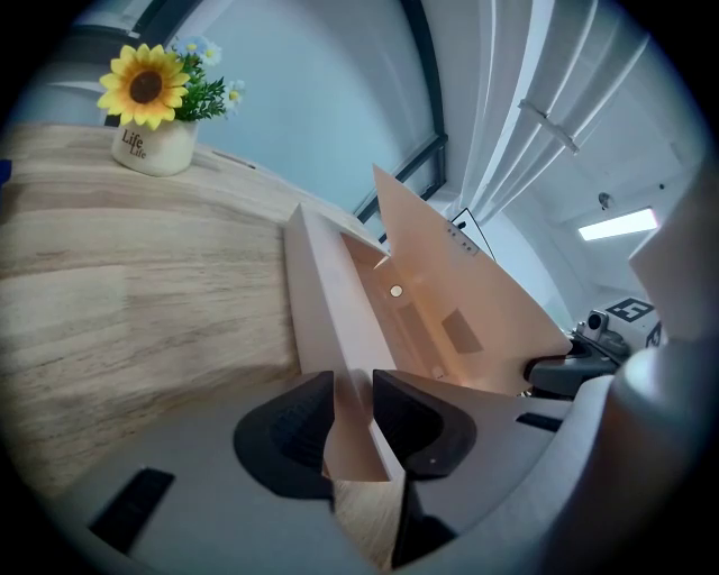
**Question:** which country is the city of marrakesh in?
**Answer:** morocco

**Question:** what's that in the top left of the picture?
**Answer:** a small pot of flowers

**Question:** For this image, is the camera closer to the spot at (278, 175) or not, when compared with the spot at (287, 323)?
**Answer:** No

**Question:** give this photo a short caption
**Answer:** gripper's view of a wooden tabletop

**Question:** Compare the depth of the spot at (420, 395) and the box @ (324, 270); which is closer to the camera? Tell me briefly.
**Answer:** The spot at (420, 395) is closest.

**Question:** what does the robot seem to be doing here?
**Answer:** opening or closing a box

